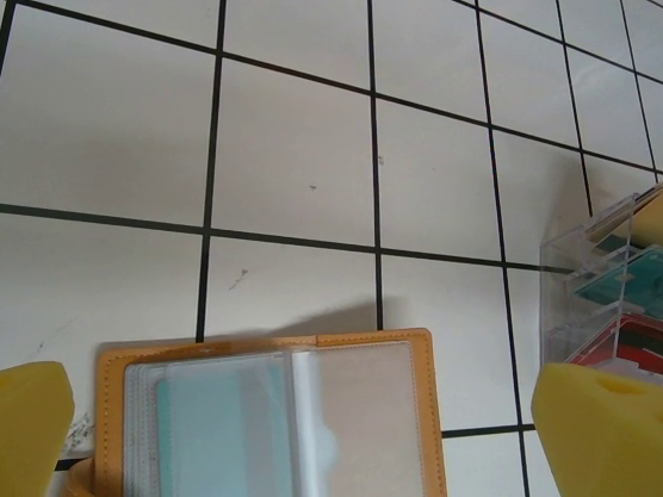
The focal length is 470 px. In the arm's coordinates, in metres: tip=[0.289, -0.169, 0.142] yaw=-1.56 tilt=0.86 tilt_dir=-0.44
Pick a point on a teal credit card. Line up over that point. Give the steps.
Teal credit card: at (651, 281)
Spot straight below the gripper: (169, 369)
Gap right in the picture ≈ 0.285 m
Gap up in the picture ≈ 0.048 m
Picture right, in the arm's axes = (cos(yaw), sin(yaw)) = (cos(-1.56), sin(-1.56)) = (0.011, -1.000)
Picture up, in the arm's axes = (-sin(yaw), cos(yaw)) = (1.000, 0.011)
Move = gap right * picture right + gap up * picture up = 0.285 * (0.011, -1.000) + 0.048 * (1.000, 0.011) = (0.051, -0.284) m
Target = tip + move = (0.289, -0.169) + (0.051, -0.284) = (0.340, -0.453) m
Length of the move = sqrt(0.051^2 + (-0.284)^2) = 0.289 m
Lined up before moving (within 0.02 m)? 0.289 >= 0.02, so no
